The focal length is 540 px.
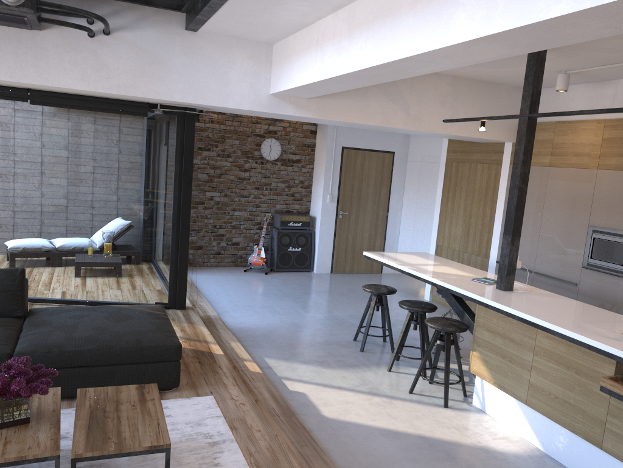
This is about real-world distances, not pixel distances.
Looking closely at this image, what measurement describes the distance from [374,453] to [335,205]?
583 cm

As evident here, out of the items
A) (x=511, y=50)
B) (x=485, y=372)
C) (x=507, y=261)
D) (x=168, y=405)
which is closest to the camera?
(x=511, y=50)

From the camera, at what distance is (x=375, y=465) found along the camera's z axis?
335cm

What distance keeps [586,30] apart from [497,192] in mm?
4560

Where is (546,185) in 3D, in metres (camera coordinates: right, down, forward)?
(2.55, -0.61, 5.85)

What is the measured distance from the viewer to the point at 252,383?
416 cm

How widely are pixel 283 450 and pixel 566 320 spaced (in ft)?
6.86

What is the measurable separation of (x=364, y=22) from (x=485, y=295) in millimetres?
2238

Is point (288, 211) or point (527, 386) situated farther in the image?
point (288, 211)

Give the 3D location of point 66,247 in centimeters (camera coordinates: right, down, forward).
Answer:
(-247, 5, 543)

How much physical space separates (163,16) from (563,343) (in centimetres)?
403

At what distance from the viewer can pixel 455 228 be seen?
7.25 metres

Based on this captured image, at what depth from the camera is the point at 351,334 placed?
5910 millimetres

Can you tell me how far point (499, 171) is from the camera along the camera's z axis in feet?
21.4

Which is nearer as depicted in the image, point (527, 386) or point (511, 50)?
point (511, 50)

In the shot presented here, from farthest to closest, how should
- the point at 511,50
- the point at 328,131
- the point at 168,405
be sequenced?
the point at 328,131 > the point at 168,405 > the point at 511,50

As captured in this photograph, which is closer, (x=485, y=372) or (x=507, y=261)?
(x=485, y=372)

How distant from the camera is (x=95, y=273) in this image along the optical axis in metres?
5.50

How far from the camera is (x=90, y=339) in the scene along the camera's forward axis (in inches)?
138

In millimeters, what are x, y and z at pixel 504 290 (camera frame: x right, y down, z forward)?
(1594, 401, 4452)

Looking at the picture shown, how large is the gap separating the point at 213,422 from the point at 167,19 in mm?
3344

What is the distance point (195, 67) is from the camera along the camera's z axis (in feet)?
15.7

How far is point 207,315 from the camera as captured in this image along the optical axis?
5806mm
